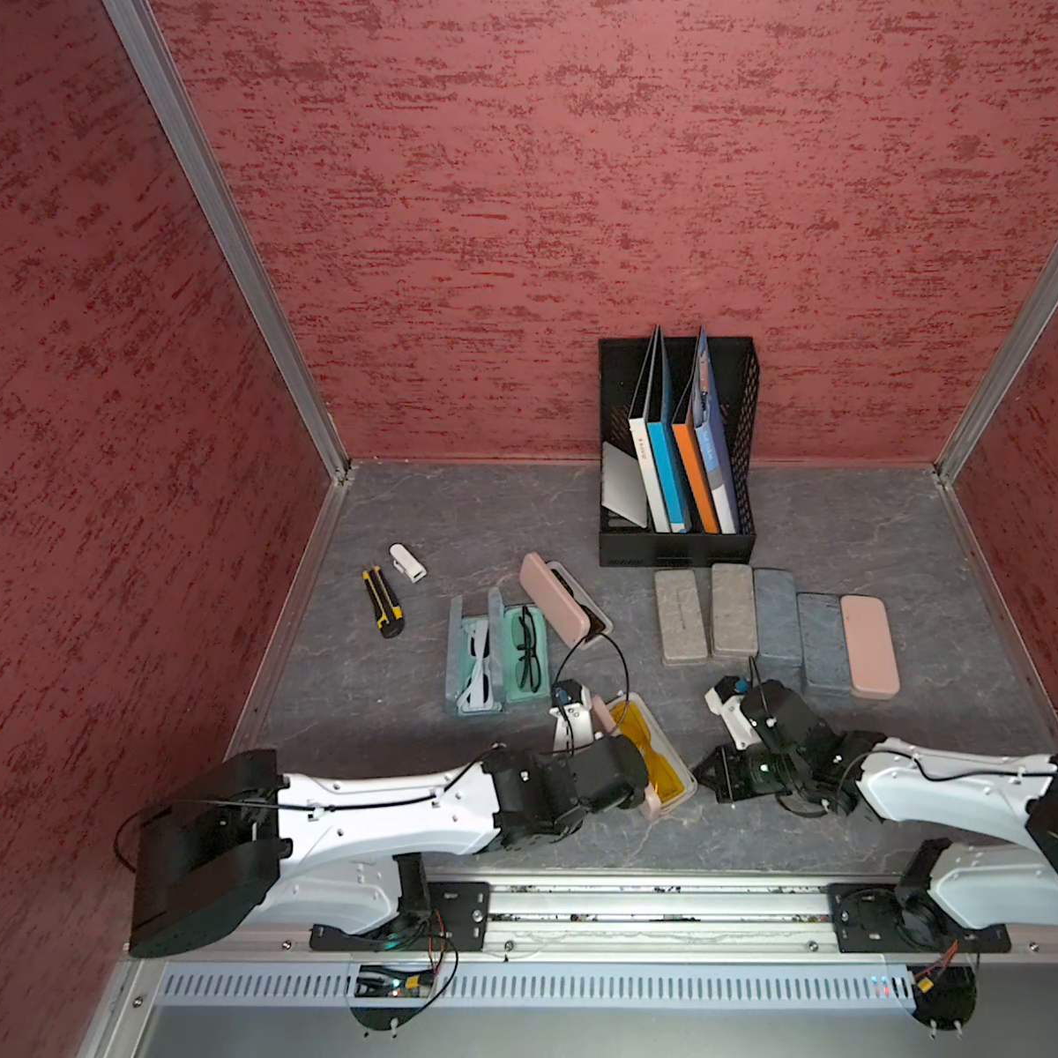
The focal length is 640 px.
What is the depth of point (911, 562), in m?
1.097
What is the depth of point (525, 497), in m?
1.184
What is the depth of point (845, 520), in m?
1.152
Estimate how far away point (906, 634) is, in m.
1.008
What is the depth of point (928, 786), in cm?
55.6
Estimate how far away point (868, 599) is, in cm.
101.6
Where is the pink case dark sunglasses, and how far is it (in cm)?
(581, 624), 92.6 cm
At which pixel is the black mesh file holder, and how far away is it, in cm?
(626, 541), 102.9 cm
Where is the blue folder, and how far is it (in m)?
(723, 487), 0.947 m
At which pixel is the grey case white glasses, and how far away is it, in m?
(474, 644), 0.961 m
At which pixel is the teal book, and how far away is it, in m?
(673, 488), 0.949 m
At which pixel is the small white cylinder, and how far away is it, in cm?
(406, 562), 105.3 cm
